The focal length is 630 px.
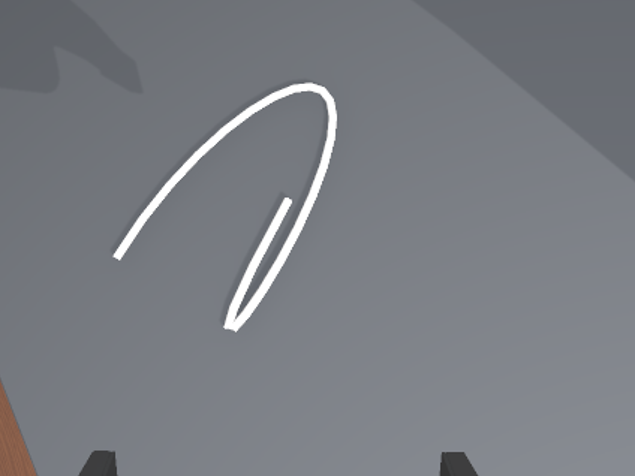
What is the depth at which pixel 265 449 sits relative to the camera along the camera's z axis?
0.350 metres

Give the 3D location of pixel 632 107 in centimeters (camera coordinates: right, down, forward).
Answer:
(18.4, -7.7, 38.1)

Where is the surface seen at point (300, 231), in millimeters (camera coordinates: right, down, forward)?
(-11, -4, 388)

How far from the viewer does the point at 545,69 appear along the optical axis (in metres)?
0.400

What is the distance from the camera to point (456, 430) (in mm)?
337

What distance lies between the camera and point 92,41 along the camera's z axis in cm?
47.7

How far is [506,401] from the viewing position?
338 mm

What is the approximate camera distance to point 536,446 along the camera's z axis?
1.078 feet

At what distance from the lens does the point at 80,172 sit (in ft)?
1.431

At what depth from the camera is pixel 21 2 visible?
1.663ft

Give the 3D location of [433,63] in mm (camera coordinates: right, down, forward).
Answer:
(76, -115, 415)

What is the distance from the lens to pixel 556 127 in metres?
0.385
